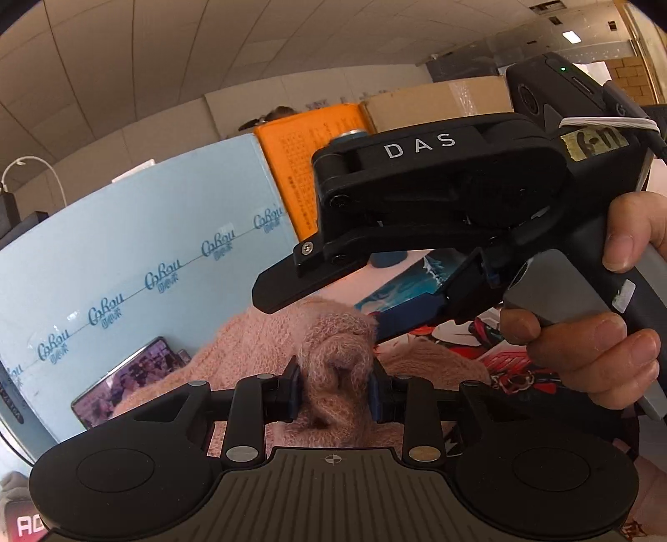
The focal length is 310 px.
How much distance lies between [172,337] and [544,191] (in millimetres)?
394

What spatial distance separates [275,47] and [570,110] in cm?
395.1

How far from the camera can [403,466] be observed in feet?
0.187

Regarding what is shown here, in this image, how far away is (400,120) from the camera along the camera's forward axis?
484mm

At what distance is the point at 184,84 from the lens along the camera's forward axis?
277.4 centimetres

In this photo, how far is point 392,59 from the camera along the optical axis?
173.43 inches

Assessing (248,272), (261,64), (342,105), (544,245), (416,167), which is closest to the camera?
(416,167)

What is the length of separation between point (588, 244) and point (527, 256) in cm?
2.6

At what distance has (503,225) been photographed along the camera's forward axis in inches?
3.84

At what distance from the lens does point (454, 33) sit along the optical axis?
11.335ft

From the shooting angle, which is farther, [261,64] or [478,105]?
[261,64]

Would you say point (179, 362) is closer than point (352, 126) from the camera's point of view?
Yes

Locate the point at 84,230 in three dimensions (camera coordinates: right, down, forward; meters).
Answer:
(-0.294, -0.067, 0.274)

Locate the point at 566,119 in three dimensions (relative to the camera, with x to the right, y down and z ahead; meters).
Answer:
(0.089, -0.065, 0.081)

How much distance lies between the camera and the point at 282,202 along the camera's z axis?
1.498 ft

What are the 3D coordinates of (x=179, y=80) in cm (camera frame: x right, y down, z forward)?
(-174.1, -232.8, 261.2)

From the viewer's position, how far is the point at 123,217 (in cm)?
30.7

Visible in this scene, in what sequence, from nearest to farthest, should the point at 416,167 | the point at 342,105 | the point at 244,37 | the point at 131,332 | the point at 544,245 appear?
the point at 416,167 < the point at 544,245 < the point at 131,332 < the point at 342,105 < the point at 244,37

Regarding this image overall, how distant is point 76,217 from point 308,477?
38.7cm

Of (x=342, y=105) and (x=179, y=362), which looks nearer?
(x=179, y=362)

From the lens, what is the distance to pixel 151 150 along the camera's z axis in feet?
10.352

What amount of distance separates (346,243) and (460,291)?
0.098 metres

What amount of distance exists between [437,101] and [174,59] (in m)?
3.040
